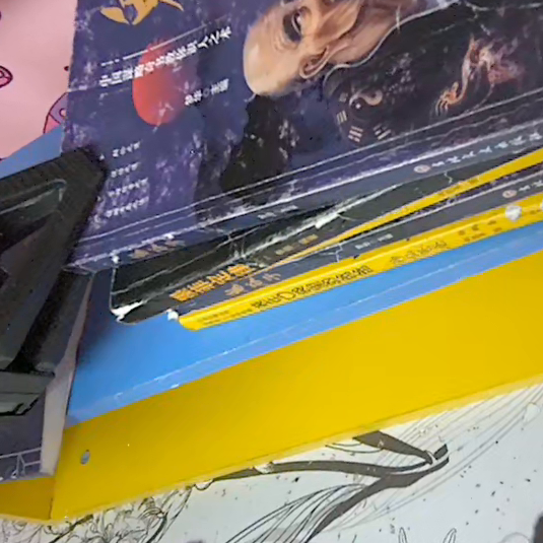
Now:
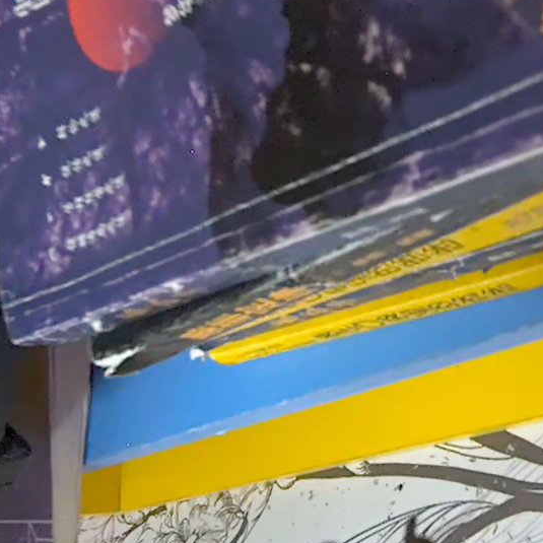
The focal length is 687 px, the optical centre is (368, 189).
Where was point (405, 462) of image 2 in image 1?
[302, 460]
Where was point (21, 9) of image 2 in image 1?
[104, 82]
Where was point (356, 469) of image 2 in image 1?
[263, 468]
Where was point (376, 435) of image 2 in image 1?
[281, 437]
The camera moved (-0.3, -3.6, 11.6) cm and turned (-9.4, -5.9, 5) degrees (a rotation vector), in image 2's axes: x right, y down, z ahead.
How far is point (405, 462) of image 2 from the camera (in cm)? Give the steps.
Match in image 1: (302, 460)
Lens distortion: small, but non-square pixels can throw off triangulation
Depth by eye ≈ 32.9 cm
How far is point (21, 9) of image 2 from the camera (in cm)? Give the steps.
Match in image 1: (104, 82)
Lens distortion: small, but non-square pixels can throw off triangulation
Depth by eye ≈ 15.0 cm
